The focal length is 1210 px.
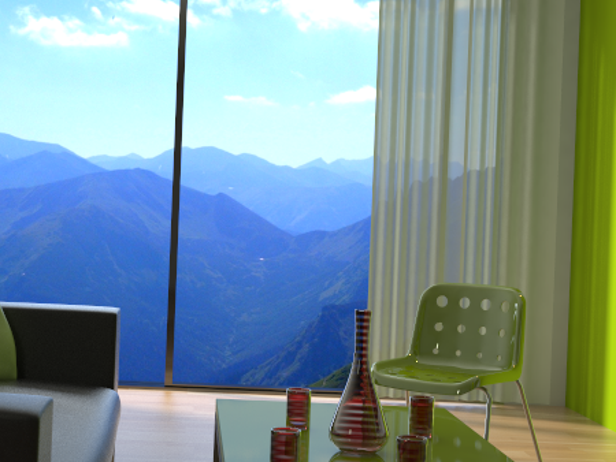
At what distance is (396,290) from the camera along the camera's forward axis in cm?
679

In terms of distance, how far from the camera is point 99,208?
12814mm

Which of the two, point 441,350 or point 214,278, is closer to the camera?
point 441,350

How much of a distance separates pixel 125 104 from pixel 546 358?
23.4 feet

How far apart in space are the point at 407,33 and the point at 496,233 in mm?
1209

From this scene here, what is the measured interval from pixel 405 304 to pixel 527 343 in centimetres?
69

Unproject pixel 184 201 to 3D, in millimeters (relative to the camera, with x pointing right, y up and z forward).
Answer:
(-1330, 316, 12975)

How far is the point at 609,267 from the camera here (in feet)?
20.9

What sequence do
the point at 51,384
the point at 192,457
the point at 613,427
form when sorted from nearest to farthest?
the point at 51,384 → the point at 192,457 → the point at 613,427

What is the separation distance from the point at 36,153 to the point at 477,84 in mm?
6933

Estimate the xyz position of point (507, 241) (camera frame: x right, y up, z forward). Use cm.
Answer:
(109, -6, 684)

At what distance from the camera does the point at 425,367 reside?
4991mm

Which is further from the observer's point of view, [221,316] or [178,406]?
[221,316]

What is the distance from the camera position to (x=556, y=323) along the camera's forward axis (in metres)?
7.02

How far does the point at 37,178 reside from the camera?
41.5 feet

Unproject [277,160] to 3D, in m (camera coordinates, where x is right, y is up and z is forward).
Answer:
(-0.33, 0.76, 13.04)

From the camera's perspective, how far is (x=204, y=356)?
1302 centimetres

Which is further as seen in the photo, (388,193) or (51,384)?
(388,193)

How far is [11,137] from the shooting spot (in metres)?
12.5

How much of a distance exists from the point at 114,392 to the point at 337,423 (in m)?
1.22

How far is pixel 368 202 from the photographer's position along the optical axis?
42.6ft

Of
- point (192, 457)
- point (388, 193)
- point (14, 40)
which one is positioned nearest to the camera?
point (192, 457)

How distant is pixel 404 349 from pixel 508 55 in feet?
5.67
